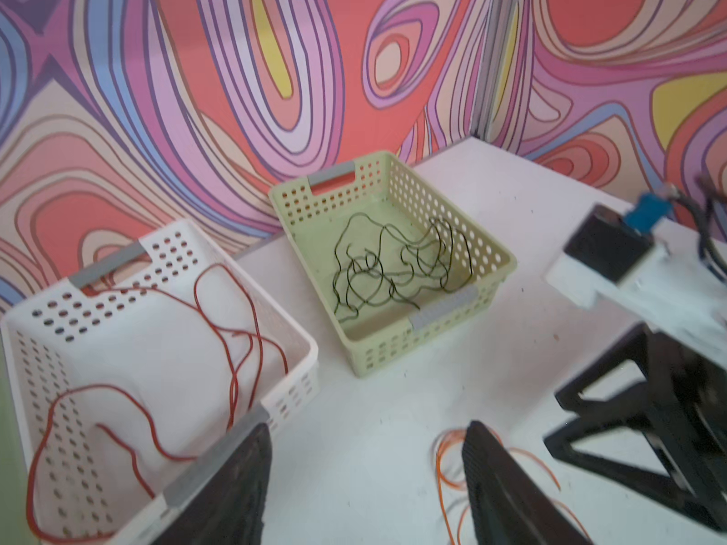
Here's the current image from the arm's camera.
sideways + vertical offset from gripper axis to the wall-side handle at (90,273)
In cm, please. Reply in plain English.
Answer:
Aligning the claw with the wall-side handle at (90,273) in the gripper's frame takes 33.0 cm left and 8.3 cm down.
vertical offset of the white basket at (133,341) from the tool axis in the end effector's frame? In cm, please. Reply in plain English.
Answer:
The up/down offset of the white basket at (133,341) from the tool axis, in the gripper frame, is 16.5 cm down.
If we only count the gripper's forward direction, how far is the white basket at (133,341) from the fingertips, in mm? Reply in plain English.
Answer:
The along-axis distance from the fingertips to the white basket at (133,341) works out to 249 mm.
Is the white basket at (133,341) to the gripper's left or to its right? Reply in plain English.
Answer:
For alignment with the white basket at (133,341), the direction of travel is left.
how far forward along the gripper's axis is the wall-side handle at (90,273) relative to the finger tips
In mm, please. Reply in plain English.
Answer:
To be level with the wall-side handle at (90,273), the gripper must still advance 267 mm.
